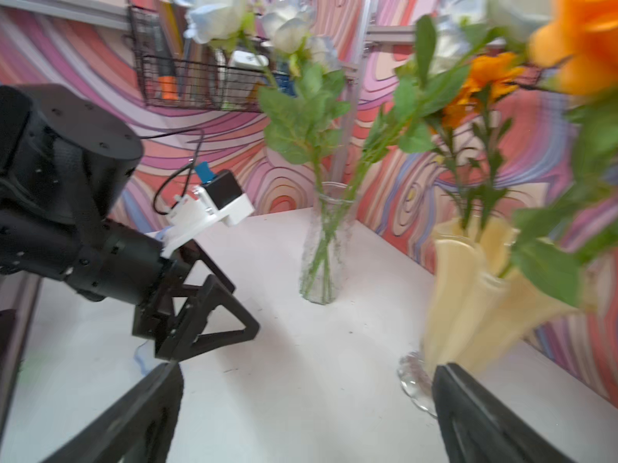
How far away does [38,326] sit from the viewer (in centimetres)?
36.5

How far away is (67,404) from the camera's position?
0.295 m

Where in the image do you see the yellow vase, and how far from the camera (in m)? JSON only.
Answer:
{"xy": [472, 304], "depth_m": 0.255}

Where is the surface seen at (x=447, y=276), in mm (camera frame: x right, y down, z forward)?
(152, 46, 281)

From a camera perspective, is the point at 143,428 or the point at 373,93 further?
the point at 373,93

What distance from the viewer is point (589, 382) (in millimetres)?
438

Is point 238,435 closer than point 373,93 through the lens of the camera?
Yes

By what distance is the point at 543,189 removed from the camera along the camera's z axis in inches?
18.46

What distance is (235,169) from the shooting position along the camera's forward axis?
687mm

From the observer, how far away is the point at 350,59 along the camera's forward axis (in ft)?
2.366

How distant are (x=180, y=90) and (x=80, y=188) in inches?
13.50

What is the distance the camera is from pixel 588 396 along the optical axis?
0.407m

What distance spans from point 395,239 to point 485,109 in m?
0.481

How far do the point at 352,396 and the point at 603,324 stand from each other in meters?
0.440

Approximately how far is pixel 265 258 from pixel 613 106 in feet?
1.723

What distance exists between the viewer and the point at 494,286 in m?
0.225

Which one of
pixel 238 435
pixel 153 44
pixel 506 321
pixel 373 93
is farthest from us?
pixel 373 93

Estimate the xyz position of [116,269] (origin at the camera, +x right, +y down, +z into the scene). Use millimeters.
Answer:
(-157, 29, 215)
